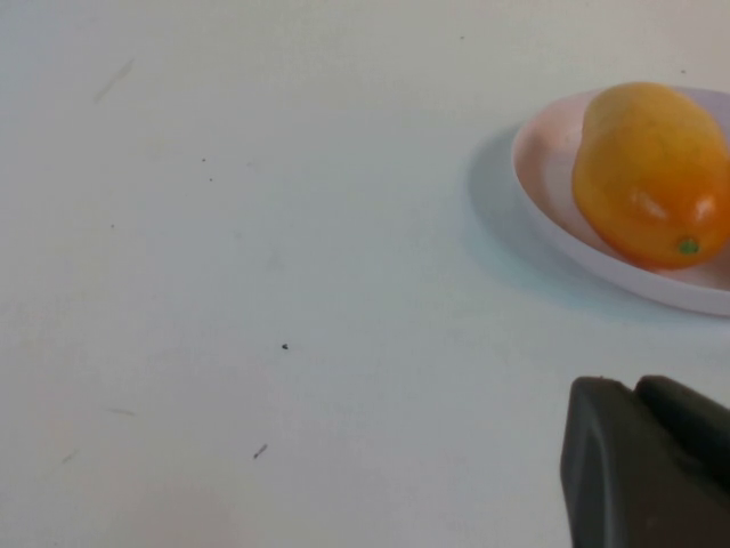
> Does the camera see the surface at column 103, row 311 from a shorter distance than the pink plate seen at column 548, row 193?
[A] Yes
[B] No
[A]
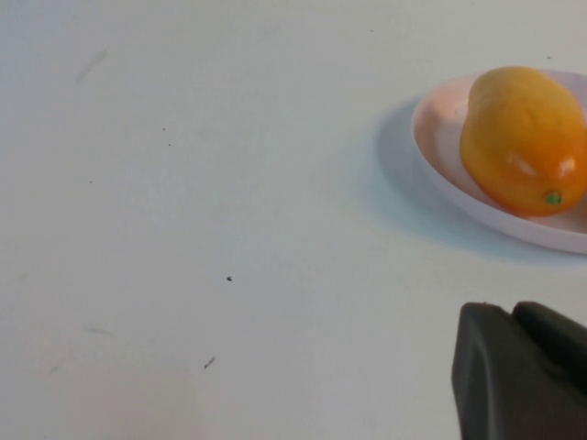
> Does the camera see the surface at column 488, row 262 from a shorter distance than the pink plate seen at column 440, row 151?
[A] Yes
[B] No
[A]
